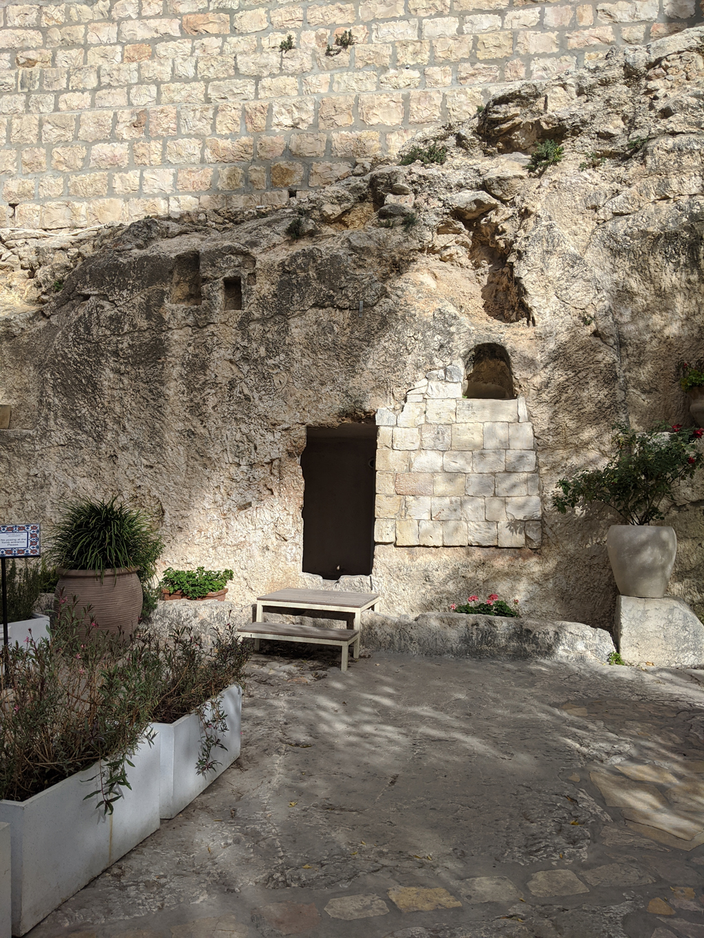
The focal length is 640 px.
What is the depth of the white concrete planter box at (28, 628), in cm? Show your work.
Edges: (0, 640), (49, 624)
Physical size ≈ 36.7 cm
Size in the image = √((49 - 0)² + (640 - 624)²) = 52 px
Depth = focal length · physical size / size in the image = 640 · 36.7 / 52 = 451.7 cm
